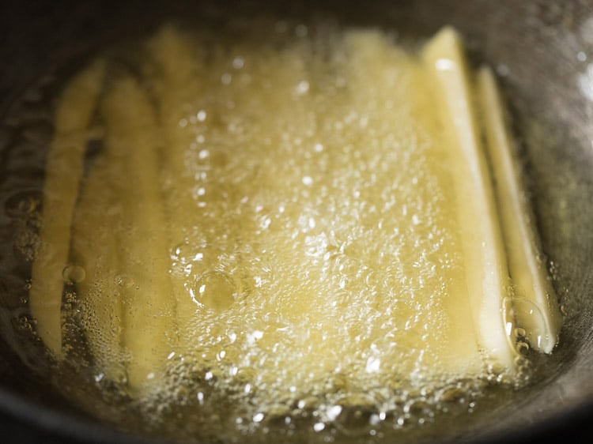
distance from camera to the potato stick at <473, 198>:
22.3 centimeters.
